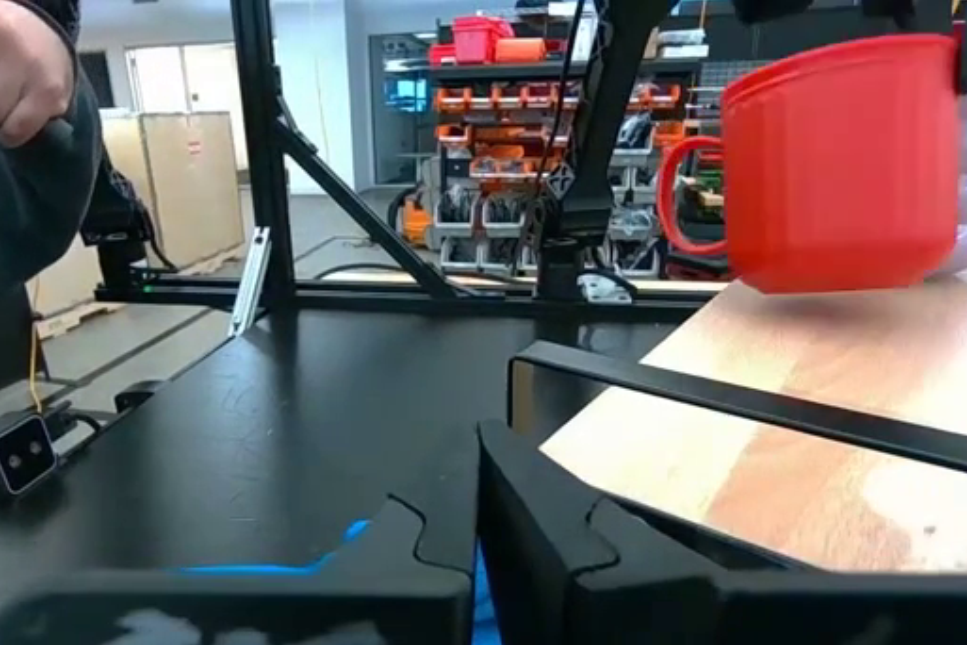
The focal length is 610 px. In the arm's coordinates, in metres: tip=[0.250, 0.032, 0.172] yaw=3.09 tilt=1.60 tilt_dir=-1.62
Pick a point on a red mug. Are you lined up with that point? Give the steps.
Red mug: at (839, 119)
Spot straight below the gripper: below the picture
Offset right in the picture ≈ 0.154 m
Offset up in the picture ≈ 0.148 m
Picture right, in the arm's axes = (cos(yaw), sin(yaw)) = (cos(3.09), sin(3.09)) = (-0.999, 0.052)
Picture up, in the arm's axes = (-sin(yaw), cos(yaw)) = (-0.052, -0.999)
Move = offset right × picture right + offset up × picture up = 0.154 × (-0.999, 0.052) + 0.148 × (-0.052, -0.999) = (-0.162, -0.140) m
Target = tip + move = (0.250, 0.032) + (-0.162, -0.140) = (0.088, -0.108) m
Length of the move = √((-0.162)² + (-0.140)²) = 0.214 m
Lined up (within 0.02 m)? 0.214 ≥ 0.02, so no
